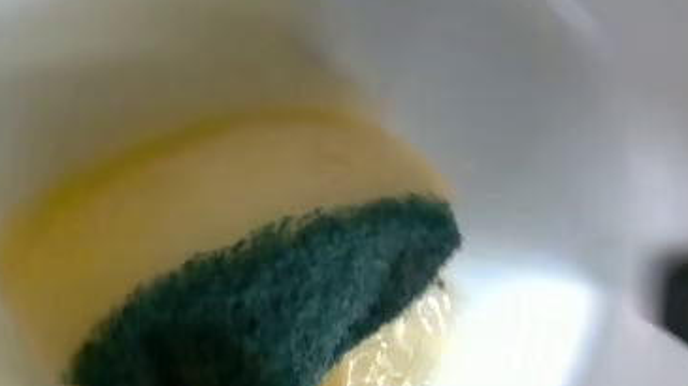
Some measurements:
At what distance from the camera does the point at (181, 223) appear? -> 8.0 cm
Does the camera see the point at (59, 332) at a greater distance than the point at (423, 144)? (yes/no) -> no
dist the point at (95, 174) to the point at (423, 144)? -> 5.1 cm
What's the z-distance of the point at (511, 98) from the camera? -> 10.7 cm
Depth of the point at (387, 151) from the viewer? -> 9.6 cm
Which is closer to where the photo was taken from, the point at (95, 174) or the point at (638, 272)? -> the point at (95, 174)
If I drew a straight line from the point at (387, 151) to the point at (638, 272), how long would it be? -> 8.2 cm
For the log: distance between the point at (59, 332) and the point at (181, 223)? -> 2.2 cm
